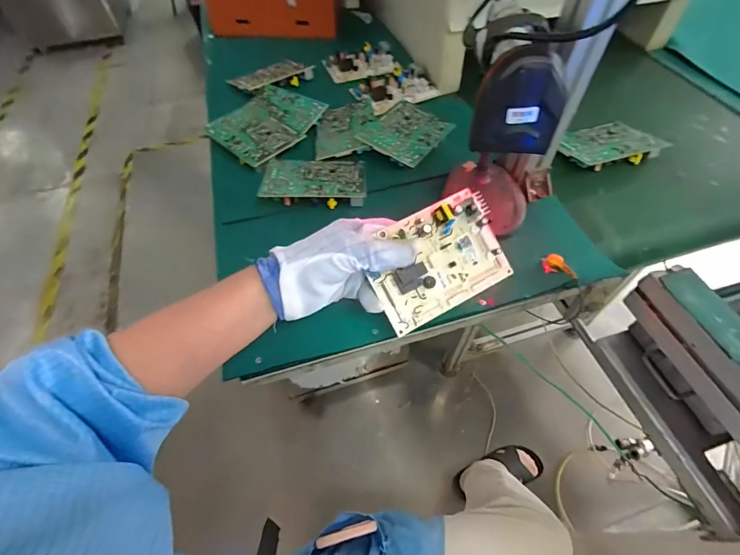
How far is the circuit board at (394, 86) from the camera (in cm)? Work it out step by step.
Edges: (355, 99), (426, 75)
Real size ≈ 13.6 cm
Apparent size = √((426 − 355)² + (99 − 75)²) = 75 px
Focal length ≈ 370 px
Distance from the camera = focal length × real size ÷ apparent size = 370 × 13.6 ÷ 75 = 67.1 cm
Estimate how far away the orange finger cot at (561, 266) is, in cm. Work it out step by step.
Edges: (542, 265), (575, 273)
Real size ≈ 3.9 cm
Apparent size = √((575 − 542)² + (273 − 265)²) = 34 px
Distance from the camera = focal length × real size ÷ apparent size = 370 × 3.9 ÷ 34 = 42.4 cm
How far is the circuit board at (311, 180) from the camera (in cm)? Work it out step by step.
Edges: (263, 175), (366, 185)
Real size ≈ 14.4 cm
Apparent size = √((366 − 263)² + (185 − 175)²) = 103 px
Distance from the camera = focal length × real size ÷ apparent size = 370 × 14.4 ÷ 103 = 51.7 cm
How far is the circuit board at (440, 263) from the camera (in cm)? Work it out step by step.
Edges: (372, 289), (491, 230)
Real size ≈ 12.9 cm
Apparent size = √((491 − 372)² + (289 − 230)²) = 133 px
Distance from the camera = focal length × real size ÷ apparent size = 370 × 12.9 ÷ 133 = 35.9 cm
